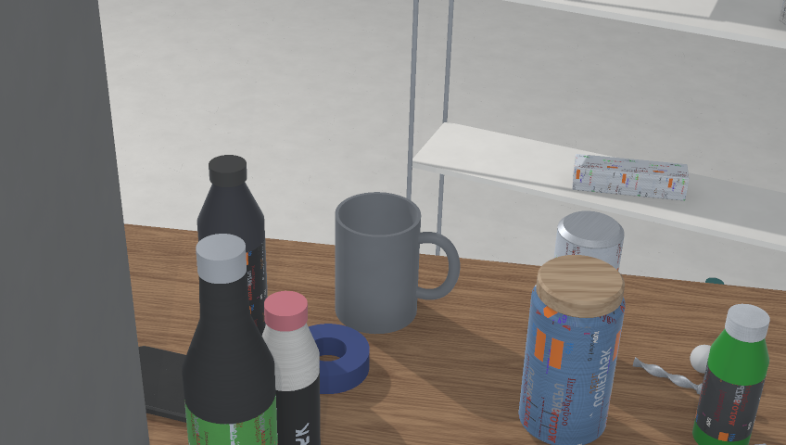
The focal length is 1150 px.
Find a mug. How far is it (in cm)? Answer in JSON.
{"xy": [383, 262], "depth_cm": 96.6}
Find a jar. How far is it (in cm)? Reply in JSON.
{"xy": [571, 349], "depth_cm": 83.3}
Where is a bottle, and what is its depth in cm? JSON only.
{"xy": [294, 368], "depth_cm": 79.6}
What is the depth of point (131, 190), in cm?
241.5
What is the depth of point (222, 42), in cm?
309.4
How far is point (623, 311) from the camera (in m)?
0.838
